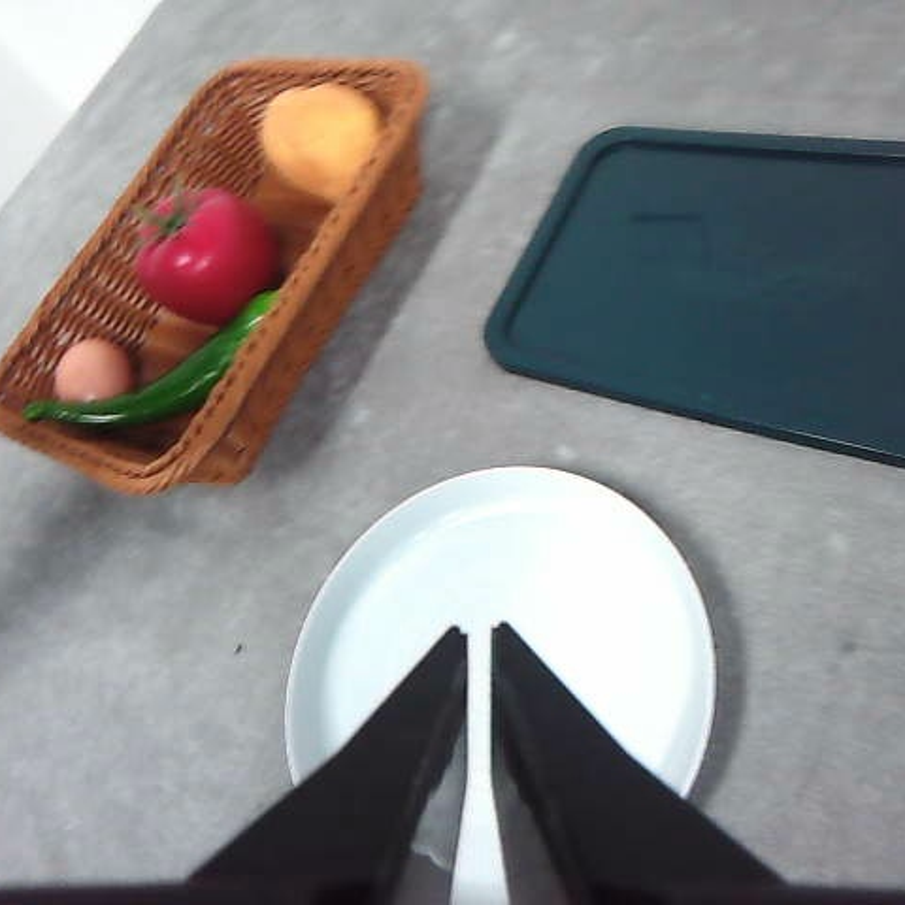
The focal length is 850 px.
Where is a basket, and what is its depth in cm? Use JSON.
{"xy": [347, 198], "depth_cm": 45.1}
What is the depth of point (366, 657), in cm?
38.4
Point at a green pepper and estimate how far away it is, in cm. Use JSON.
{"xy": [168, 385], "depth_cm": 46.7}
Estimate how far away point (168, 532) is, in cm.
47.5
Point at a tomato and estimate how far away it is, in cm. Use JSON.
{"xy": [208, 255], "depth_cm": 47.7}
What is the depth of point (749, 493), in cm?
35.6
